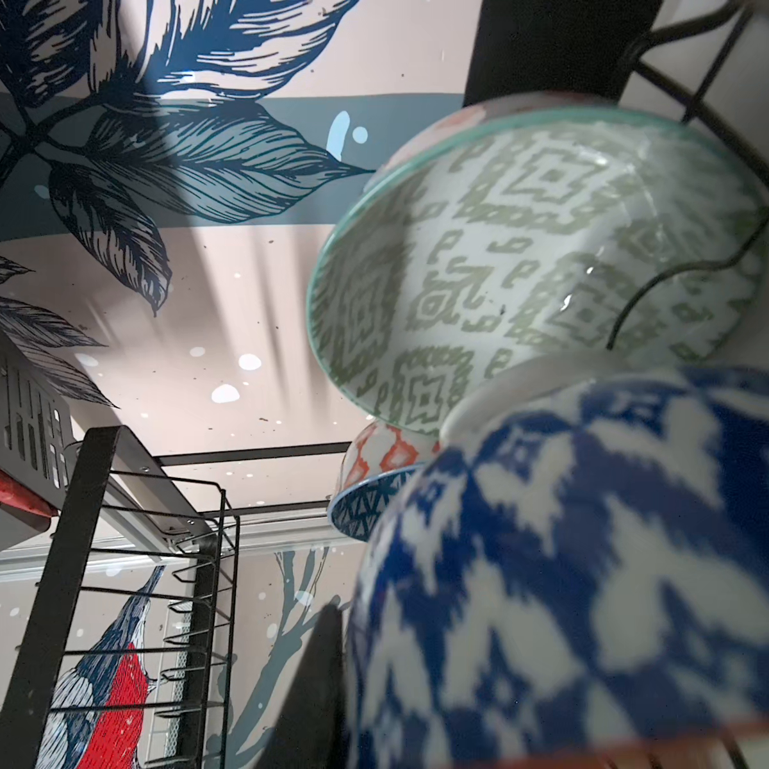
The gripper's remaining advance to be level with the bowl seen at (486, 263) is 10cm.
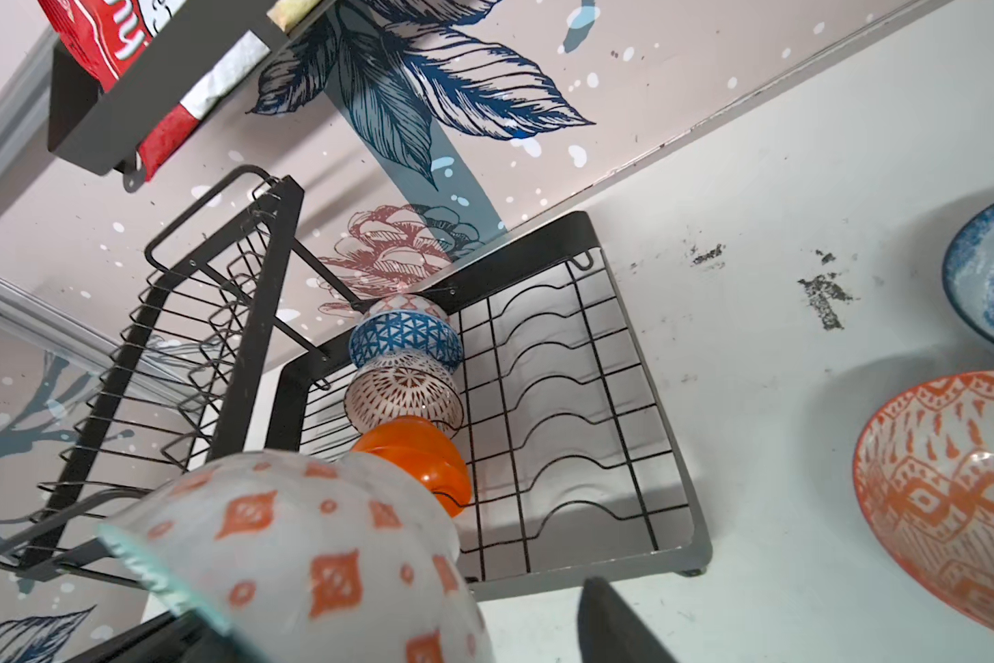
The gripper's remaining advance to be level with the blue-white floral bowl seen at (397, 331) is 33cm.
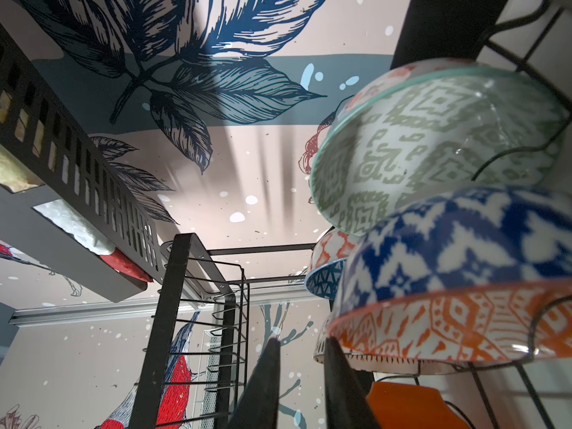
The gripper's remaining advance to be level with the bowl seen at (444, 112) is 9cm.
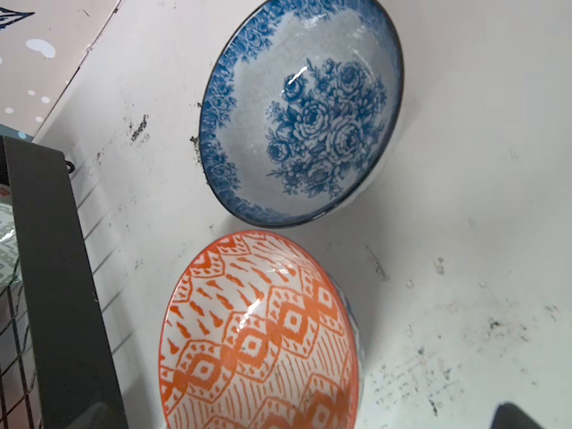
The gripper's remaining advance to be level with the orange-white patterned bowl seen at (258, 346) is 11cm.
